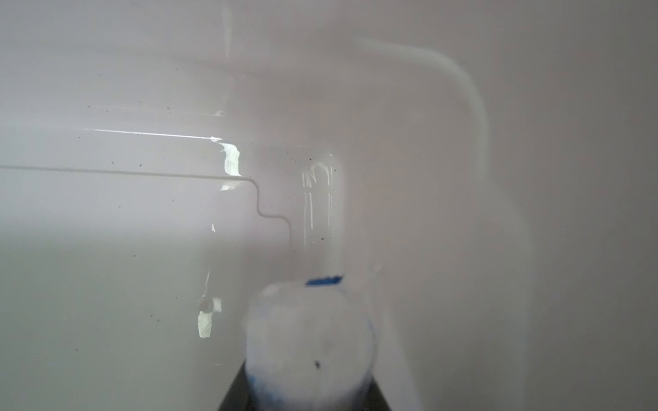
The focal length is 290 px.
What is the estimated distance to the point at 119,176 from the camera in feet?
0.480

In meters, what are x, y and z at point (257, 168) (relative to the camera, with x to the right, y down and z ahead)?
(-0.042, -0.020, 0.163)

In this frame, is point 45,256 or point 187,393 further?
point 187,393

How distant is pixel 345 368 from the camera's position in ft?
0.216

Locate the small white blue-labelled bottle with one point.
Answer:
[309, 337]

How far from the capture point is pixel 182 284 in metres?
0.161

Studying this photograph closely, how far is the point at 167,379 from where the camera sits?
0.164 meters

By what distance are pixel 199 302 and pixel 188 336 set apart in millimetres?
20

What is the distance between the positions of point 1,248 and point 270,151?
147mm

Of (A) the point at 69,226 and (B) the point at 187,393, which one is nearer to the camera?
(A) the point at 69,226

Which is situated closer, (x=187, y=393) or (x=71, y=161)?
(x=71, y=161)

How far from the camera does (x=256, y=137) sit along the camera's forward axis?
0.163 metres

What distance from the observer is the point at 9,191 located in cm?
13.4

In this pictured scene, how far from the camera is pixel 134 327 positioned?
0.156 metres

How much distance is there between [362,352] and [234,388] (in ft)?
0.116

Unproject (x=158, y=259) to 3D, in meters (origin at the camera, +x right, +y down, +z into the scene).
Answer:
(-0.096, 0.028, 0.156)

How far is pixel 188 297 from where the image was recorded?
16.2 centimetres
